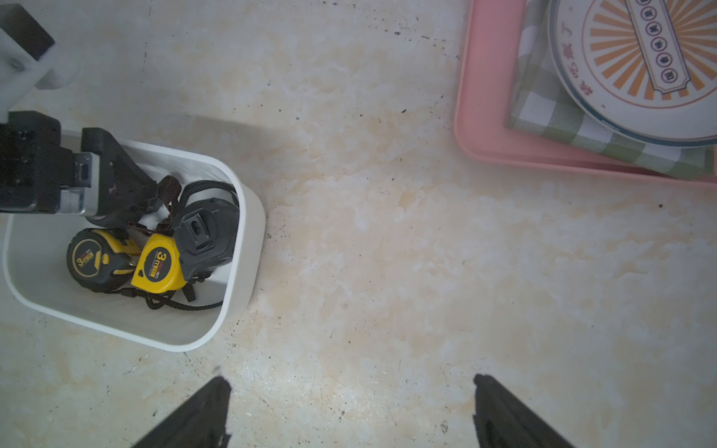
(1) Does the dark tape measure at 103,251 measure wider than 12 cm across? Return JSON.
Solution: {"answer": false}
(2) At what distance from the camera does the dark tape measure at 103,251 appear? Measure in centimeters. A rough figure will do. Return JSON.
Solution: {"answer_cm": 26}
